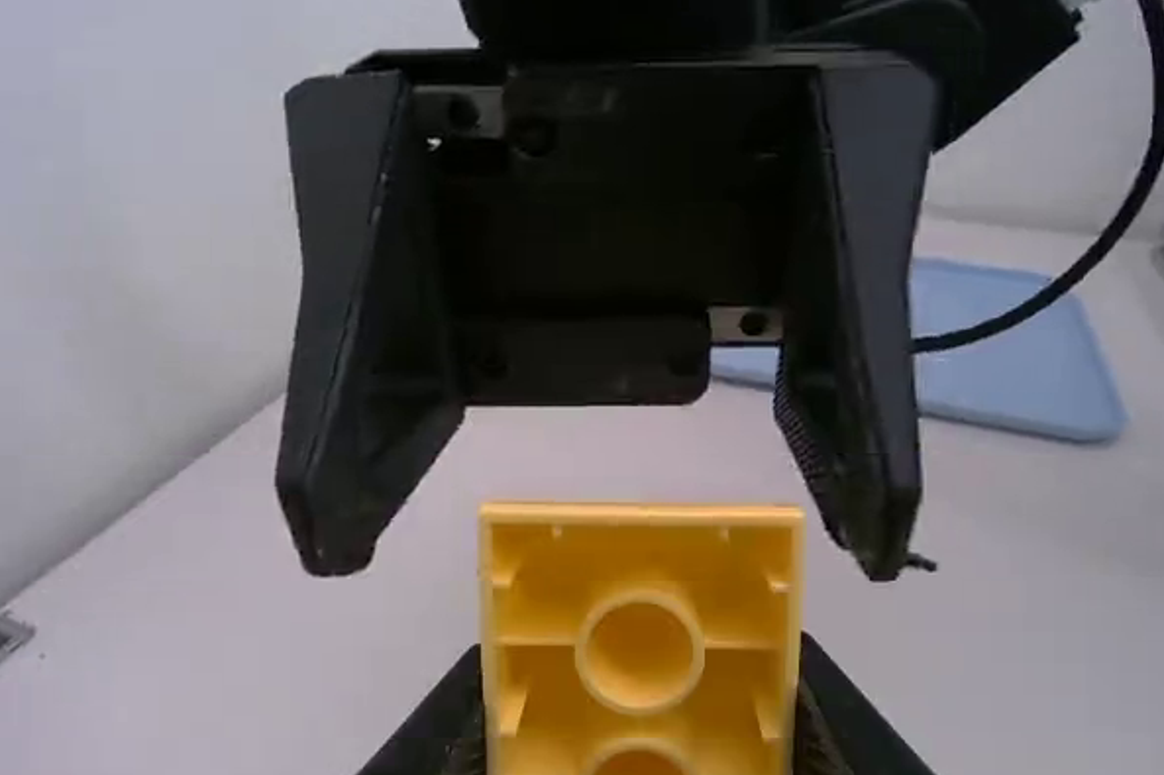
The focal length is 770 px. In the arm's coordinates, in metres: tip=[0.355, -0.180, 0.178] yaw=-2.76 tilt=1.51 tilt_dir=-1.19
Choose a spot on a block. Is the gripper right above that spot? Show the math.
Block: pixel (642, 677)
Where the gripper would land: (639, 677)
Error right in the picture ≈ 0.000 m
Error up in the picture ≈ -0.010 m
Picture right, in the arm's axes = (cos(yaw), sin(yaw)) = (cos(-2.76), sin(-2.76)) = (-0.928, -0.372)
Picture up, in the arm's axes = (-sin(yaw), cos(yaw)) = (0.372, -0.928)
Move = error right * picture right + error up * picture up = 0.000 * (-0.928, -0.372) + (-0.010) * (0.372, -0.928) = (-0.004, 0.009) m
Target = tip + move = (0.355, -0.180) + (-0.004, 0.009) = (0.351, -0.171) m
Length of the move = sqrt((-0.004)^2 + 0.009^2) = 0.010 m
Lined up (within 0.02 m)? 0.010 < 0.02, so yes
